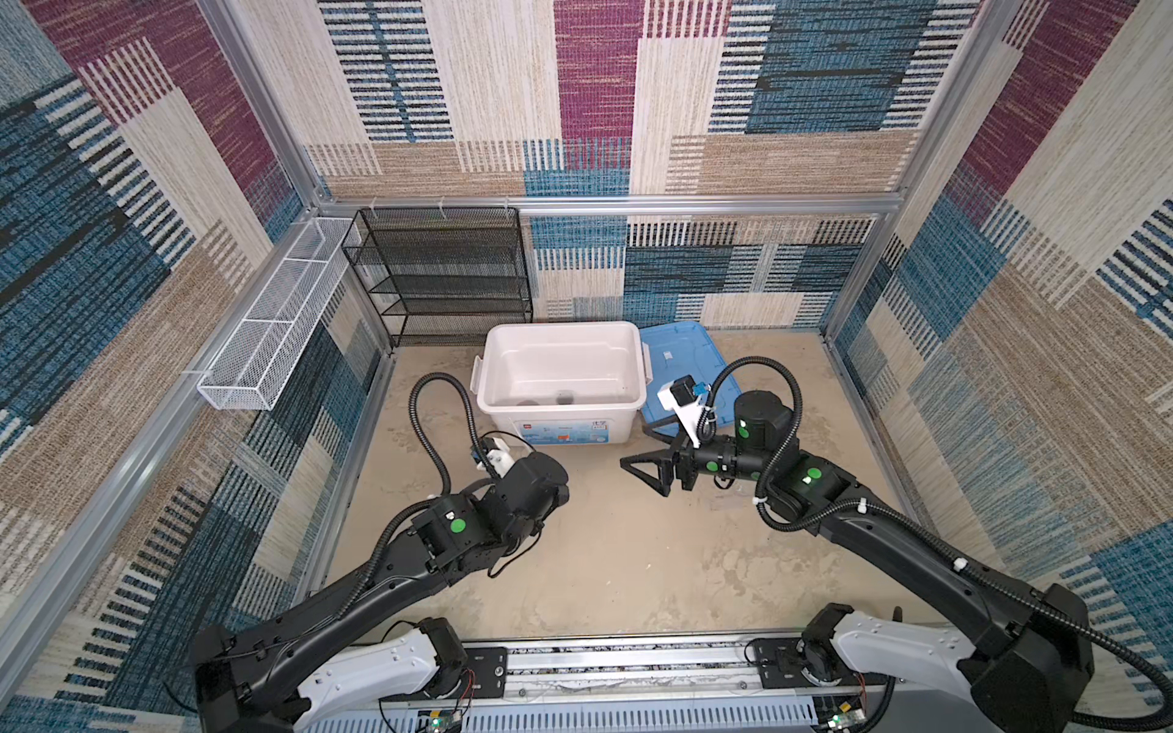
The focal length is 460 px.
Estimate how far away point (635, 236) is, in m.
1.066
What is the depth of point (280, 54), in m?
0.766
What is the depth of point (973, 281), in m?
0.810
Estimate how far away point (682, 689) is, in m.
0.731
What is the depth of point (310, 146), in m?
0.876
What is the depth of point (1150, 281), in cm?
55.0
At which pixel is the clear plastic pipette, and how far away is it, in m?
(560, 525), 0.903 m
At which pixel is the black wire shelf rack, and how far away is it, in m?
(431, 275), 1.122 m
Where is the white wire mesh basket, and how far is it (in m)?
(255, 366), 0.717 m
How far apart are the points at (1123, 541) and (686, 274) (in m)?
0.854
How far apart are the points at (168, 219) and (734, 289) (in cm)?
109.8
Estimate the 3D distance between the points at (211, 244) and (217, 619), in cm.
56.1
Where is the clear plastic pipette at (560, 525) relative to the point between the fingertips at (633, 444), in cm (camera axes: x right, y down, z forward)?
-12.4, 18.6, 20.2
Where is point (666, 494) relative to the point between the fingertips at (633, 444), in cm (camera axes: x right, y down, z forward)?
3.9, 5.8, -7.1
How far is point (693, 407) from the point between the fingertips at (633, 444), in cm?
12.7
